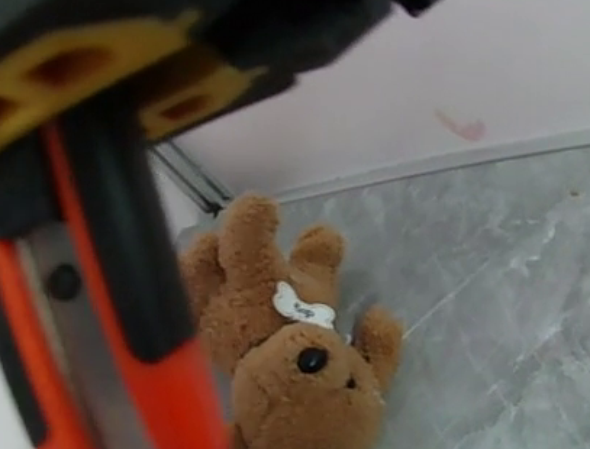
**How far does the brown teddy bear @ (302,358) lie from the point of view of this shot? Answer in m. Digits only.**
0.405

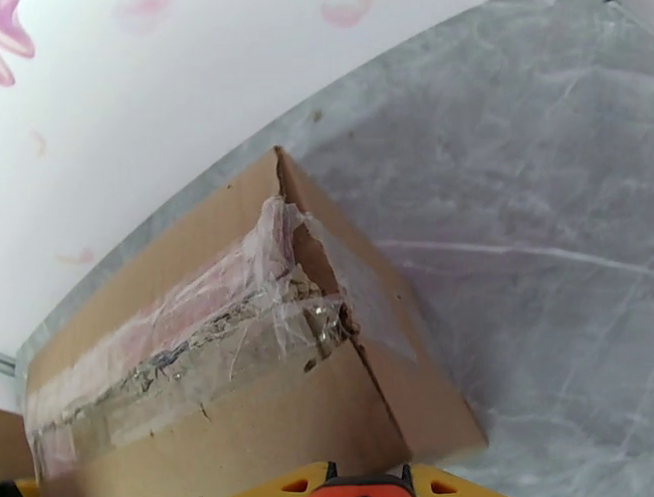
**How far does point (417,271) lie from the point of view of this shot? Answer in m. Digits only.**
0.302

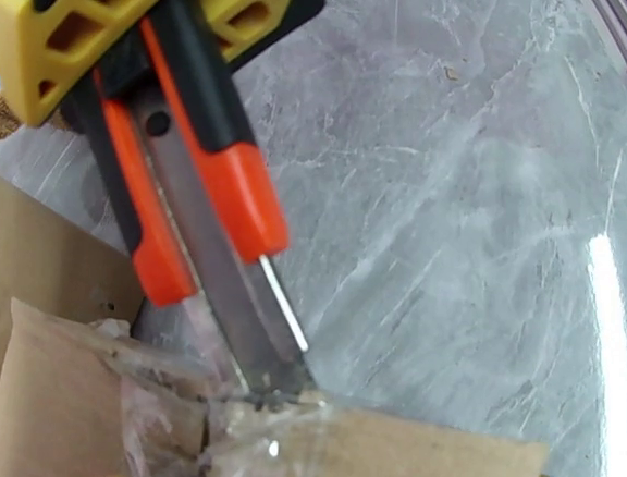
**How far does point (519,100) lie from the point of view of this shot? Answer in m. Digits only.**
0.269

